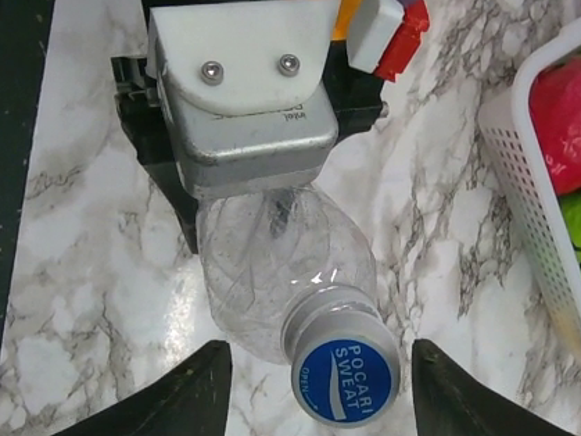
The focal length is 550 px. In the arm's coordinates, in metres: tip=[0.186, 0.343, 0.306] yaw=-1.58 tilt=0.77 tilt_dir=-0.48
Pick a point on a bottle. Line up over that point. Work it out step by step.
Bottle: pixel (287, 261)
Where the gripper would land: (319, 351)
Offset right in the image ≈ 0.001 m
Offset up in the image ≈ 0.020 m
Image right, in the arm's axes = (cos(yaw), sin(yaw)) = (cos(-1.58), sin(-1.58)) = (-0.009, -1.000)
Image up, in the arm's axes = (-sin(yaw), cos(yaw)) = (1.000, -0.009)
Move = offset right * image right + offset up * image up = 0.001 * (-0.009, -1.000) + 0.020 * (1.000, -0.009) = (0.020, -0.001) m
Goal = tip + move = (0.186, 0.343) + (0.020, -0.001) = (0.206, 0.342) m
Length of the move = sqrt(0.020^2 + (-0.001)^2) = 0.02002 m
Lined up before moving (within 0.02 m)? 0.02002 >= 0.02, so no
